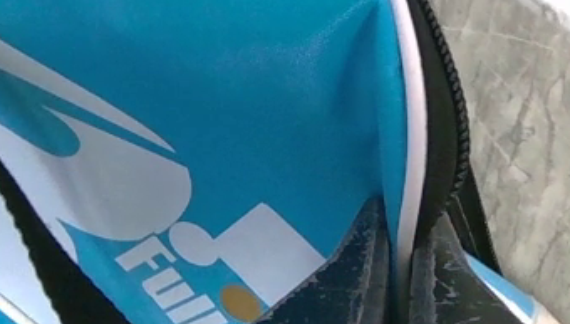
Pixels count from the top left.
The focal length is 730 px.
**Work out whether point (435, 76) or point (569, 306) is the more distant one. Reply in plain English.**
From the camera's viewpoint, the farther of point (435, 76) and point (569, 306) is point (569, 306).

**How do point (198, 277) and point (542, 197) compare, which is closer to the camera? Reply in plain English.**
Point (198, 277) and point (542, 197) differ in depth, and the closer of them is point (198, 277).

**How far into the scene is point (235, 15), counting from the camera, in centimetres? Reply in plain English.**
Relative to the camera, point (235, 15) sits at a depth of 16.4 centimeters.

**What's the depth to point (10, 146), in centimetres? Reply in plain English.**
The distance from the camera to point (10, 146) is 24.1 centimeters.

**Please report the distance between the lens and point (260, 56). (in centimetres) Reply in plain English.**
Looking through the camera, point (260, 56) is about 16.5 centimeters away.

**Estimate how far point (260, 56) lies from point (435, 76) in the physical scene. (in centimetres) Reply in plain English.**
A straight line from point (435, 76) to point (260, 56) would be 5.1 centimeters long.

